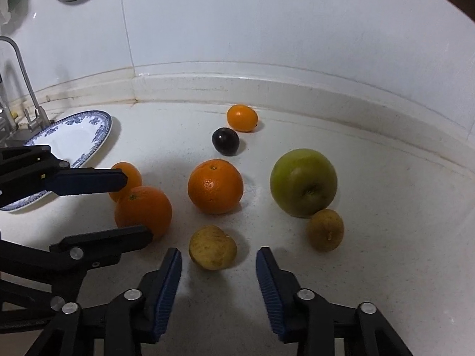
From the camera's view, to catch the brown fruit at (325,230) before it topples sideways into the dark plum, put the support on its left or right side?
Answer: Left
Counting sideways only, which of the green apple or the small yellowish fruit at (212,246) sits farther from the right side of the frame?
Answer: The small yellowish fruit
To wedge a folded napkin into the gap between the dark plum and the green apple, which side of the dark plum should it go against, from the camera's view: right or left?
Answer: Right
After rotating the image 180 degrees, would the brown fruit at (325,230) be shown lower than the dark plum?
Answer: No
When swapping the brown fruit at (325,230) and the small yellowish fruit at (212,246), which object travels toward the right of the frame: the brown fruit at (325,230) or the small yellowish fruit at (212,246)?
Answer: The small yellowish fruit
